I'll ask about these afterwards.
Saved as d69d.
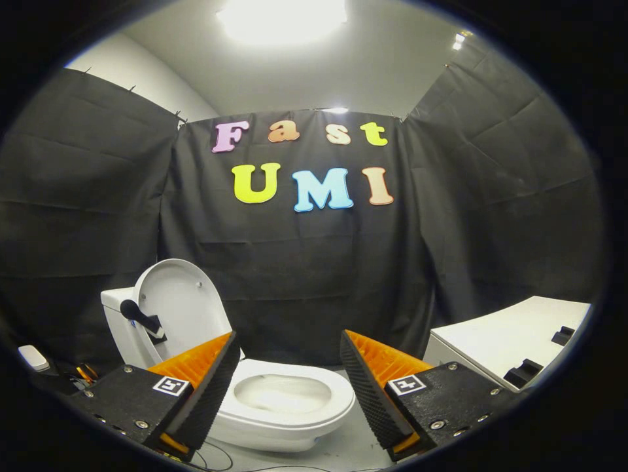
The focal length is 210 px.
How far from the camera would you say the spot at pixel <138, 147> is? 0.90 meters
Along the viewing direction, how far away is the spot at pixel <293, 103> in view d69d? 2.15 meters
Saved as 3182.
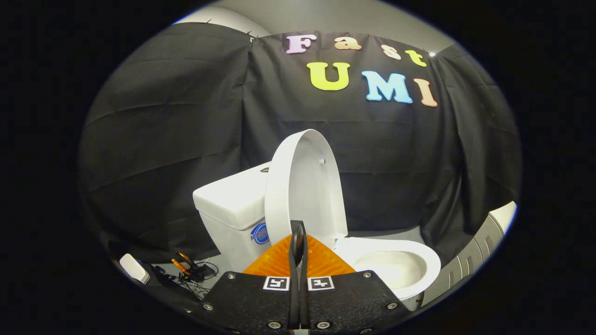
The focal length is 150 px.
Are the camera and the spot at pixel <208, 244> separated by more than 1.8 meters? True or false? false
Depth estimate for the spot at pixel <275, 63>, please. 0.90 meters
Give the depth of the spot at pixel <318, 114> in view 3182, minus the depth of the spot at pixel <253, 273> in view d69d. -0.23 meters
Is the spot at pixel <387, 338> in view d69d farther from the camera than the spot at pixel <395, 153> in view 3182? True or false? true
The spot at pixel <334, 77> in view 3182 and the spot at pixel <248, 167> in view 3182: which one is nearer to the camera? the spot at pixel <334, 77> in view 3182
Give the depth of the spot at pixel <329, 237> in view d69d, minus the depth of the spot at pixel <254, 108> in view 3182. 0.22 meters
